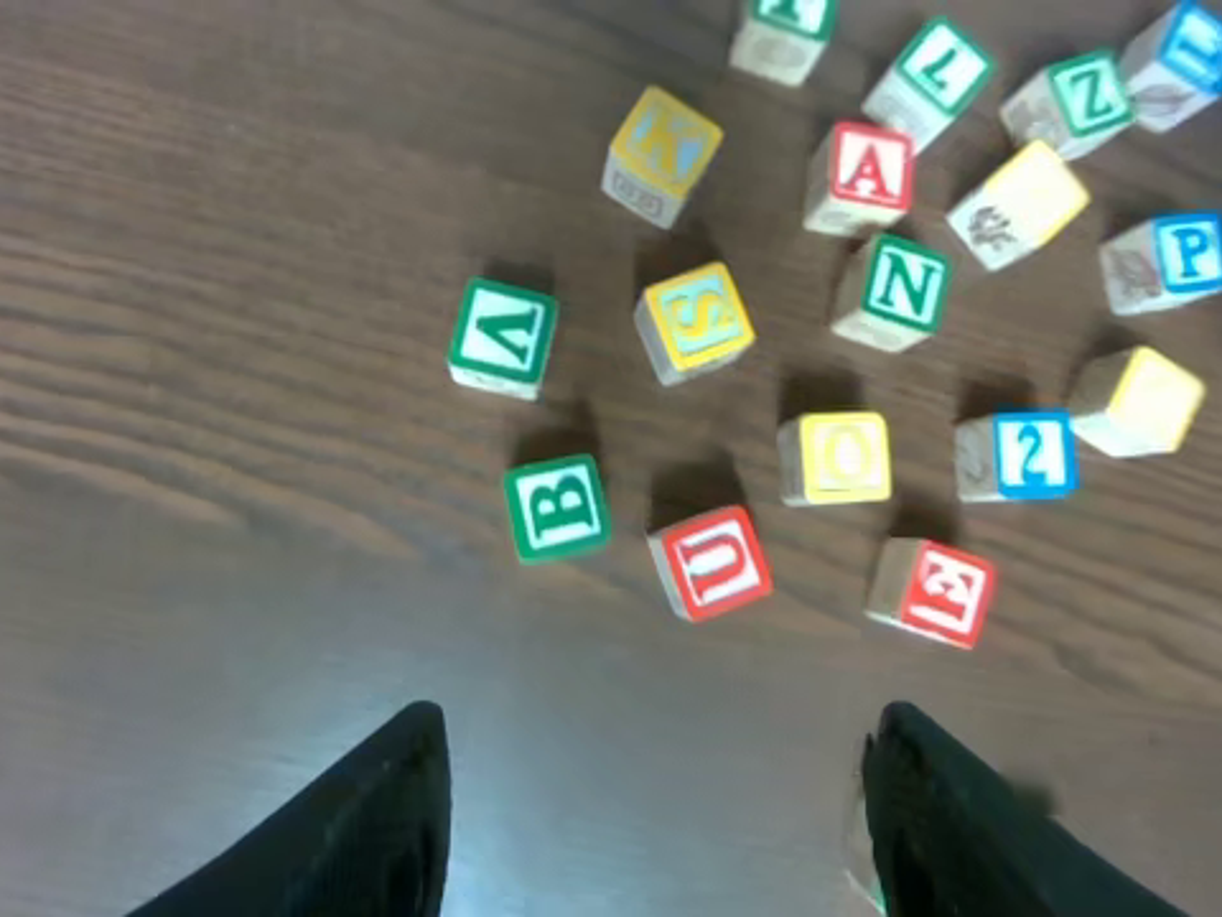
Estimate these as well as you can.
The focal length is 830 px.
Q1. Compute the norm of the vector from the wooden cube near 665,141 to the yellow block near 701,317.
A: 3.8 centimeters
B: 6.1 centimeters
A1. B

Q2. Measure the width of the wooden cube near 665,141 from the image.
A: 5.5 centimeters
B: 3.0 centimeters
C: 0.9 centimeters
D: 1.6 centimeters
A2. B

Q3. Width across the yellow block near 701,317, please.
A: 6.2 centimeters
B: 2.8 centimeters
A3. B

